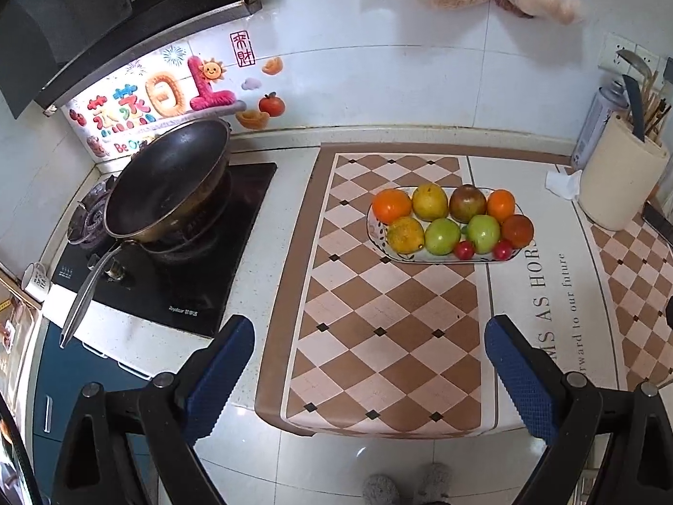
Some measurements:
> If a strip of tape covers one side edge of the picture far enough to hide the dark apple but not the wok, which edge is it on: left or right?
right
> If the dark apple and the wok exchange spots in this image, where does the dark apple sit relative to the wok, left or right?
left
